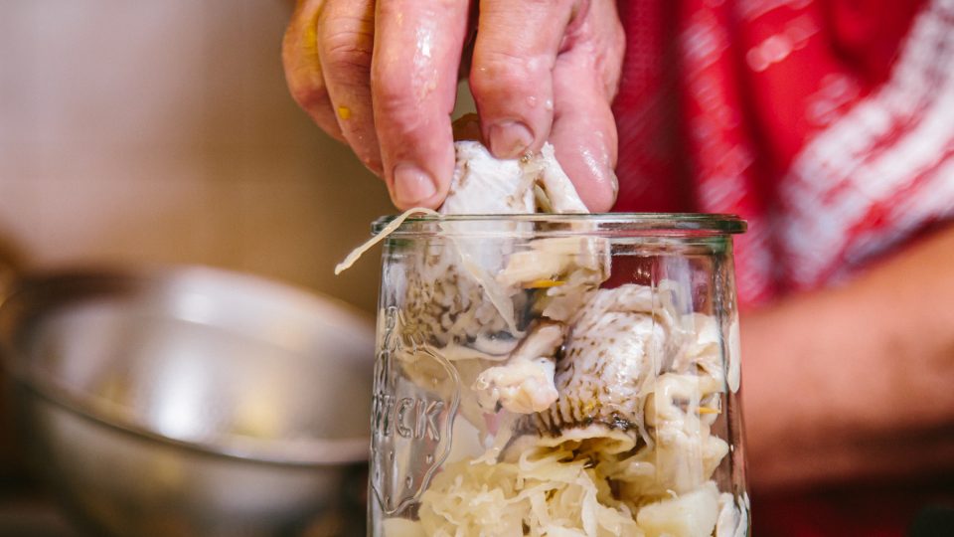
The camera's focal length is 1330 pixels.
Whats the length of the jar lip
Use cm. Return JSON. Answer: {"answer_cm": 10.8}
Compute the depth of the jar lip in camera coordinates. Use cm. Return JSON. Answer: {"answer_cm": 37.6}
